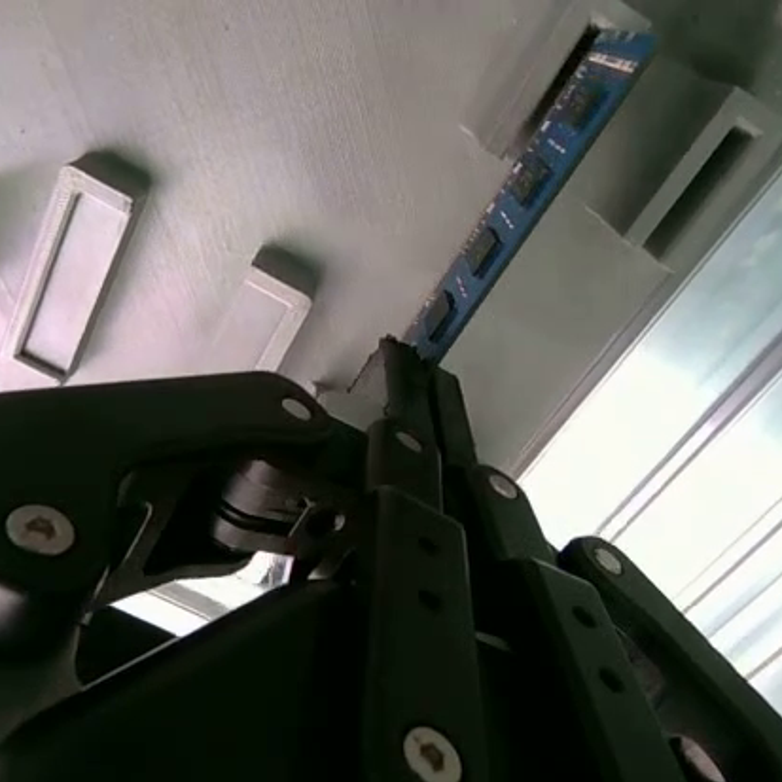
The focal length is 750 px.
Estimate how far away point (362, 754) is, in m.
0.064
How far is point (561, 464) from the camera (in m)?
0.221
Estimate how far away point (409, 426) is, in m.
0.130
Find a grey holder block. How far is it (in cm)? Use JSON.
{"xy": [99, 194], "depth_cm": 17.2}
